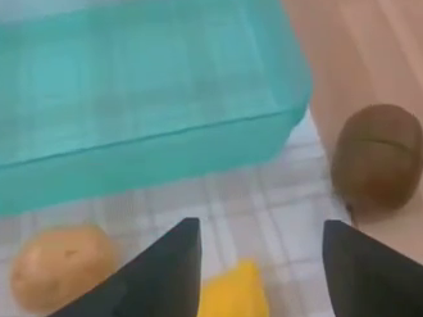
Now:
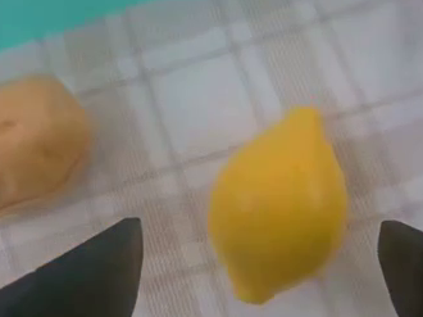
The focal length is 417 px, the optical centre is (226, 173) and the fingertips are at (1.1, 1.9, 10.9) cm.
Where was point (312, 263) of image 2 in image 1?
out of view
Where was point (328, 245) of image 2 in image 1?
out of view
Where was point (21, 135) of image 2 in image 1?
[77, 260]
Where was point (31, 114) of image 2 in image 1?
[86, 248]
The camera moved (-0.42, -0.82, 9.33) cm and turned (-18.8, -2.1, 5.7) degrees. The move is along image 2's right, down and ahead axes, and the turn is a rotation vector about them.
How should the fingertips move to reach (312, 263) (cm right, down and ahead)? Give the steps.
Match in image 1: out of view, so can't triangulate
Depth ≈ 12.1 cm
Right of the camera = (x - centre x) · depth / focal length = (312 - 226) · 12.1 / 417 = 2.5 cm
Down from the camera = (y - centre y) · depth / focal length = (263 - 173) · 12.1 / 417 = 2.6 cm
Offset = (right, down, depth) - fingertips = (2.5, 2.6, 12.1) - (1.1, 1.9, 10.9) = (1.4, 0.7, 1.2) cm
If I closed now, would that point be between the fingertips? maybe
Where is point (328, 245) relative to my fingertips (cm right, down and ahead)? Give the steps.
Match in image 1: out of view, so can't triangulate
Depth ≈ 12.1 cm
Right of the camera = (x - centre x) · depth / focal length = (328 - 226) · 12.1 / 417 = 3.0 cm
Down from the camera = (y - centre y) · depth / focal length = (245 - 173) · 12.1 / 417 = 2.1 cm
Offset = (right, down, depth) - fingertips = (3.0, 2.1, 12.1) - (1.1, 1.9, 10.9) = (1.9, 0.2, 1.2) cm
If I closed now, would that point be between the fingertips? maybe
